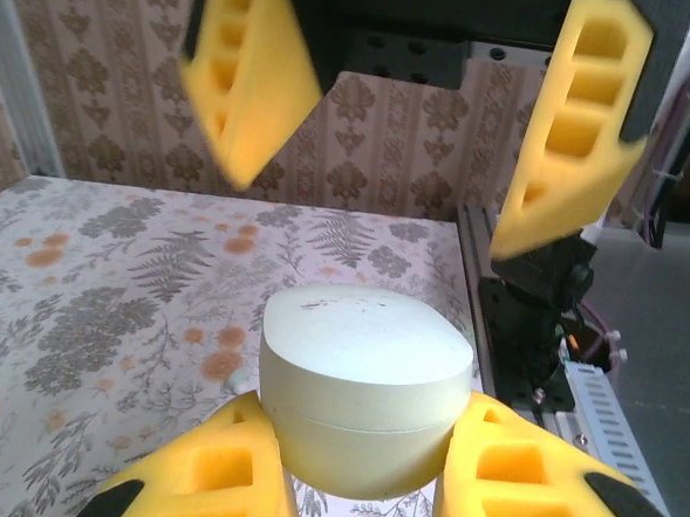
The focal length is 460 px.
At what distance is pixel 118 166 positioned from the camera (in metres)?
0.811

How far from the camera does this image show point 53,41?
0.704m

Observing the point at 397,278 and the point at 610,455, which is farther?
the point at 397,278

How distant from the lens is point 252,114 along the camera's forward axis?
0.140 meters

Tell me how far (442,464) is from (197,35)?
0.134 metres

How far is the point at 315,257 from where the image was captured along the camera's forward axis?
0.612 meters

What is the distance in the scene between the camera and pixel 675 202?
2.445 feet

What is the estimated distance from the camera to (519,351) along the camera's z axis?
1.553ft

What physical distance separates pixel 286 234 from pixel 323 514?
0.397 m

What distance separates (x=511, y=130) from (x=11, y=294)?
692 mm

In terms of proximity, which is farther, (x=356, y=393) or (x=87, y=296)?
(x=87, y=296)

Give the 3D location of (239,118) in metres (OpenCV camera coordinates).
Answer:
(-0.031, -0.041, 0.134)

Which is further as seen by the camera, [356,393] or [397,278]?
[397,278]

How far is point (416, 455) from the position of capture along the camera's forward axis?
7.2cm

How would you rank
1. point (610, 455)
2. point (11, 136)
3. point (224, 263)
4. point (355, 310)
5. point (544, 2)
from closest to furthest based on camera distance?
point (355, 310) < point (544, 2) < point (610, 455) < point (224, 263) < point (11, 136)

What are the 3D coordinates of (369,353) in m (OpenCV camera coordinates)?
(0.004, 0.016, 0.076)

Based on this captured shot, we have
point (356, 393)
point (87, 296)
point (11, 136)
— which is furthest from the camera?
point (11, 136)

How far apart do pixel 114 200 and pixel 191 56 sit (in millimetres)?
649

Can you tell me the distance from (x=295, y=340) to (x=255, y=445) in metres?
0.018

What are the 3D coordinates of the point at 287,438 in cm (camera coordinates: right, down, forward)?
(-0.9, 2.9, 7.5)

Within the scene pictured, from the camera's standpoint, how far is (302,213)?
709 mm

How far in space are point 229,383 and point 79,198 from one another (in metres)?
0.461

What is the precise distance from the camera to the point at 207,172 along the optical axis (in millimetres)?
795
